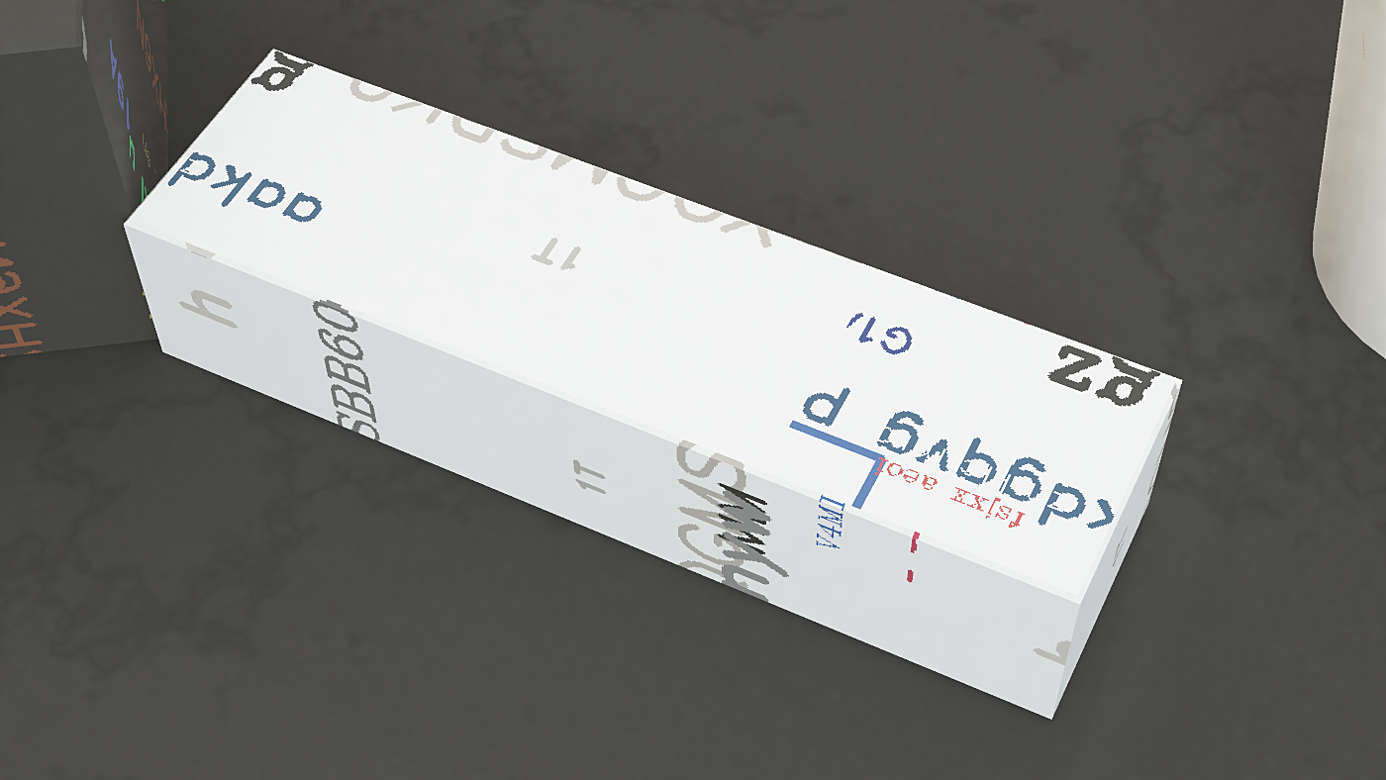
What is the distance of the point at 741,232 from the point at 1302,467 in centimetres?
11.0

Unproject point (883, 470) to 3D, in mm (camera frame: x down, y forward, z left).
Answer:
(13, 360, -30)

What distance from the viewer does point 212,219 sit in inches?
15.48

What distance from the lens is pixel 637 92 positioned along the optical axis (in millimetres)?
464

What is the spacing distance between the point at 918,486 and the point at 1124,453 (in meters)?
0.034

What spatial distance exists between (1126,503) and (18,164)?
19.2cm

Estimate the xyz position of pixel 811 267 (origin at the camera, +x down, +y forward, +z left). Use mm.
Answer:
(-21, 386, -20)

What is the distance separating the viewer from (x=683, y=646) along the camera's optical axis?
1.261ft

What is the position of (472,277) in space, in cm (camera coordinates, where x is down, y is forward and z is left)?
(-1.9, 38.5, 3.7)

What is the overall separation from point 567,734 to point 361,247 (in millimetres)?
90

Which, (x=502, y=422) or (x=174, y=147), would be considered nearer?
(x=502, y=422)

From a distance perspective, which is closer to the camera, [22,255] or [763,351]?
[763,351]

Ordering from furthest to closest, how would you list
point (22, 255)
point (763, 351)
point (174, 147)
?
point (174, 147)
point (22, 255)
point (763, 351)

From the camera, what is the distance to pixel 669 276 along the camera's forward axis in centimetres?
38.5

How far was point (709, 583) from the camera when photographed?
0.392 m

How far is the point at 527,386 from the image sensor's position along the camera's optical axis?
0.373 metres

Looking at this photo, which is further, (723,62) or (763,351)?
(723,62)

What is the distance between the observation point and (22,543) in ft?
1.305

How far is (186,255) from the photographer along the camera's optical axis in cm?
39.2

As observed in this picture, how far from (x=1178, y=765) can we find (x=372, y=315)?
0.152m

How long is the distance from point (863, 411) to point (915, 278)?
72 millimetres

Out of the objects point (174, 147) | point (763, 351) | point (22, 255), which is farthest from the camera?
point (174, 147)

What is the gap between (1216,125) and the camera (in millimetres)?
457
